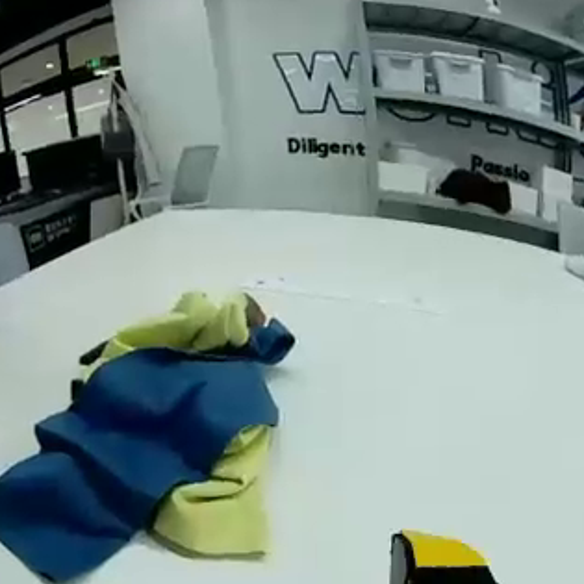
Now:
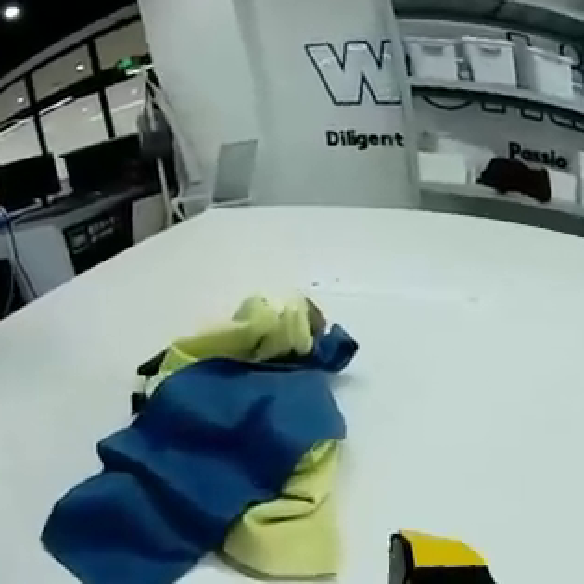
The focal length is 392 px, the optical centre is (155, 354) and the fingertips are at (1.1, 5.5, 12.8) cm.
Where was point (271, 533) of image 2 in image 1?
[200, 511]
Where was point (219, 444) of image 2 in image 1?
[152, 427]
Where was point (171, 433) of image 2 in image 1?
[106, 417]
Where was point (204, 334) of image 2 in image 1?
[143, 325]
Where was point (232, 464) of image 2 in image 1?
[164, 447]
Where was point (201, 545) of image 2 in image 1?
[132, 523]
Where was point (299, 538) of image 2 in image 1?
[228, 518]
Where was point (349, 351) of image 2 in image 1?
[286, 344]
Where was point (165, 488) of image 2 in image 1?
[100, 468]
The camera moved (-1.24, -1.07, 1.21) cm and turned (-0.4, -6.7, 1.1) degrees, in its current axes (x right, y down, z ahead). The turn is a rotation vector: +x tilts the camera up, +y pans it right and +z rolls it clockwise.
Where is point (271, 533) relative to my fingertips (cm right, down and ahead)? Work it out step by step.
Same point in image 1: (200, 511)
Lens distortion: too large to triangulate
Depth by eye ≈ 19.6 cm
Right of the camera ≈ 6.5 cm
Down from the camera ≈ 10.0 cm
Offset = (right, down, depth) - fingertips = (6.5, 10.0, 19.6) - (1.1, 5.5, 12.8) = (5.4, 4.5, 6.8) cm
Between the fingers? no
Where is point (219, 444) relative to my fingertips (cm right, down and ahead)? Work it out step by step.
Same point in image 1: (152, 427)
Lens distortion: too large to triangulate
Depth by eye ≈ 24.6 cm
Right of the camera ≈ 4.1 cm
Down from the camera ≈ 5.8 cm
Offset = (right, down, depth) - fingertips = (4.1, 5.8, 24.6) - (1.1, 5.5, 12.8) = (3.0, 0.3, 11.8) cm
Between the fingers? no
